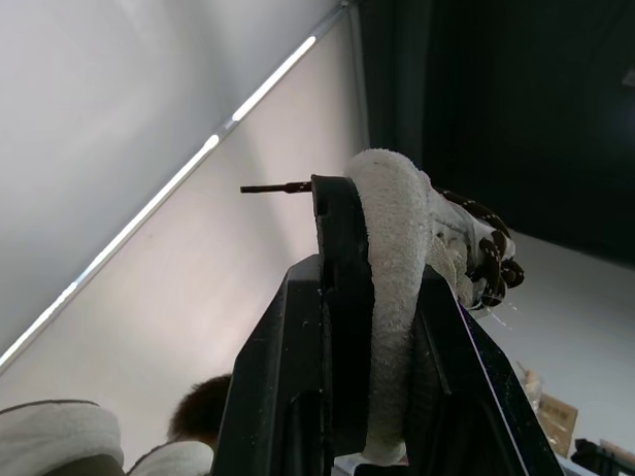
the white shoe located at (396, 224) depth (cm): 7.6
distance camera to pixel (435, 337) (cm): 6.4
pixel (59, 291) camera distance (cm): 94.4
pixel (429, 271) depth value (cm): 8.0
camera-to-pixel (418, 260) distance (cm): 7.4
